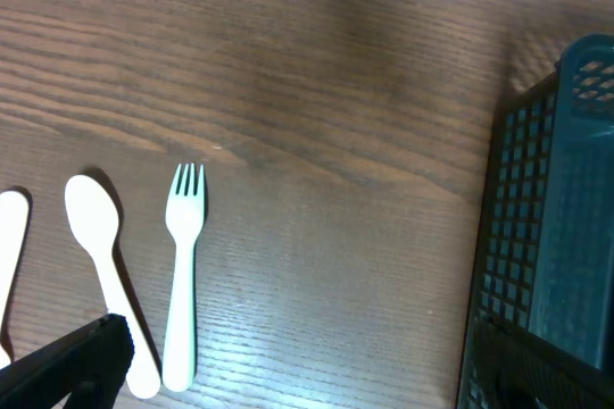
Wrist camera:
Q: The distance from the gripper fingertips to the white fork at (185, 203) is what?
A: 7.0 inches
B: 14.6 inches
A: A
Q: Would you say the white handle at (177, 375) is less than 10 inches from the gripper's fingertips?
A: Yes
B: No
A: A
Q: In this picture, the white spoon at (92, 211) is left of the gripper or right?
A: left
B: right
A: A
Q: Question for the scene: gripper goes 11 inches ahead in its facing direction — is the white spoon at (92, 211) still beyond it?
A: Yes
B: No
A: B
